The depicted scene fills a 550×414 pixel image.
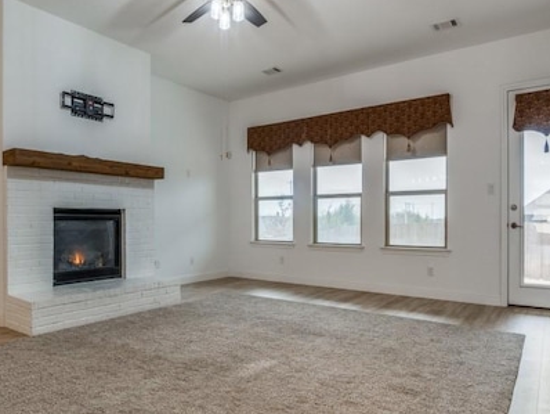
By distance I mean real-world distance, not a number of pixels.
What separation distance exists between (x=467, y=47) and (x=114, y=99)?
4252 millimetres

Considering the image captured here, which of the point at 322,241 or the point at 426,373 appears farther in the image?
the point at 322,241

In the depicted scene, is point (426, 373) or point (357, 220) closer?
point (426, 373)

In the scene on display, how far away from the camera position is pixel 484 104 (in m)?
5.31

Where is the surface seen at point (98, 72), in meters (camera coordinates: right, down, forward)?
(-2.02, -1.52, 4.67)

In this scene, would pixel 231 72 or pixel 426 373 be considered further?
pixel 231 72

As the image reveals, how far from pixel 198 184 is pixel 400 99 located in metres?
3.15

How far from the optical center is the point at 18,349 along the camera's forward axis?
2.94 meters

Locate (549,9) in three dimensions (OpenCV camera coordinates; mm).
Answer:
(2608, -1893, 4493)

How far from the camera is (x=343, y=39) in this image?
4.96 metres

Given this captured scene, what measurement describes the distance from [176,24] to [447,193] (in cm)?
376

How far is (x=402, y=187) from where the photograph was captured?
229 inches

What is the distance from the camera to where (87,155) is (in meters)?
4.53

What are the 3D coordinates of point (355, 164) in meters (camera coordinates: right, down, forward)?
(1.11, -0.59, 6.15)

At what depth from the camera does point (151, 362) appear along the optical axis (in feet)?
9.07

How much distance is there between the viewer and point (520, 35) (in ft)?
16.8

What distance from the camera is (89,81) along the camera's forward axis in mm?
4563

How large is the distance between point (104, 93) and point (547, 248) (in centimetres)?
522

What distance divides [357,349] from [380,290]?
2.71 meters

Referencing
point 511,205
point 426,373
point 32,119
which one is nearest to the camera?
point 426,373

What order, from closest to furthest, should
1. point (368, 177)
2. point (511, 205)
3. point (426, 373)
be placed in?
point (426, 373), point (511, 205), point (368, 177)

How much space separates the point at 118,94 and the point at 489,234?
4649mm

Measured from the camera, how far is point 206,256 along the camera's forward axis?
6723mm
